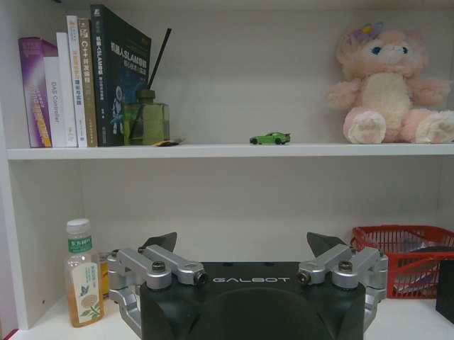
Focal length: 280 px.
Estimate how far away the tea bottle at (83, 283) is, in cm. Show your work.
Physical size ≈ 20.8 cm
Endpoints: (79, 219), (87, 324)
Size in pixels = √((87 − 79)² + (324 − 219)²) = 105 px
Distance = focal length × physical size ÷ size in pixels = 280 × 20.8 ÷ 105 = 55.5 cm
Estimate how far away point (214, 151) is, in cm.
48.6
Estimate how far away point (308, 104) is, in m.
0.711
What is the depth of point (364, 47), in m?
0.617
